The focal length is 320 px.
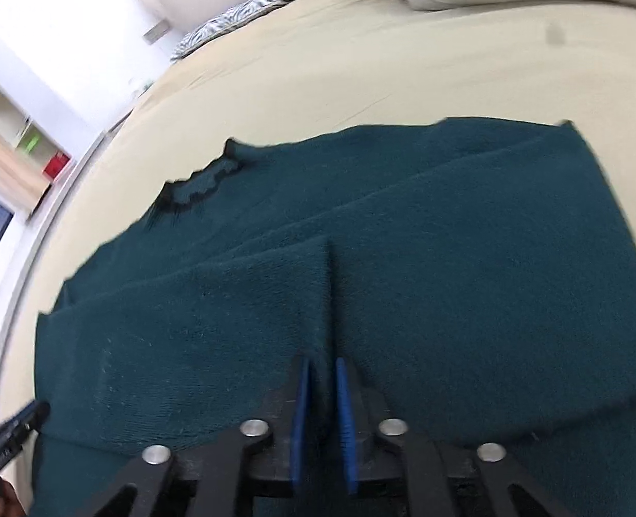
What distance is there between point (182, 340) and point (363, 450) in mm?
128

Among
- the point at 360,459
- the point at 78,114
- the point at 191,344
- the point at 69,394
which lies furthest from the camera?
the point at 78,114

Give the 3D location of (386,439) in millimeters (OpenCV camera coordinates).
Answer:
(17, 44, 68)

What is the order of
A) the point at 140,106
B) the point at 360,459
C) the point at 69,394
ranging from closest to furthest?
the point at 360,459 < the point at 69,394 < the point at 140,106

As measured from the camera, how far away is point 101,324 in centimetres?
20.9

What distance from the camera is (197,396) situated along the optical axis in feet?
0.454

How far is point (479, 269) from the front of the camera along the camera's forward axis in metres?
0.115

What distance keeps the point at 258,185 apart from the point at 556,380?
212mm

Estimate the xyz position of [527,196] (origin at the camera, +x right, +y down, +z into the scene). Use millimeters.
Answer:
(96, -30, 122)

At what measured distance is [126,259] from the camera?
0.839ft

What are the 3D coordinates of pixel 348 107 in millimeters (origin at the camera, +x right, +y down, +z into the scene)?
(24, -126, 242)

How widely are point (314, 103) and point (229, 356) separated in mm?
230

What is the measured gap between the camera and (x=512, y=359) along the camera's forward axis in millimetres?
92

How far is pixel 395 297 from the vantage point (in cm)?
12.6

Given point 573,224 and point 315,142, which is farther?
point 315,142

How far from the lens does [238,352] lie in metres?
0.143

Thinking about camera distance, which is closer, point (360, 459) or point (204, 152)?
point (360, 459)

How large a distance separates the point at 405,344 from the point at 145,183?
36.8cm

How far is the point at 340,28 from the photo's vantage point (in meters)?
0.406

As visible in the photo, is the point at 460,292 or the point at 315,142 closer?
the point at 460,292

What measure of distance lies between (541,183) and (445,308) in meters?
0.080

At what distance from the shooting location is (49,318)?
26.8 cm

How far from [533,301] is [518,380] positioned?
3.0 cm
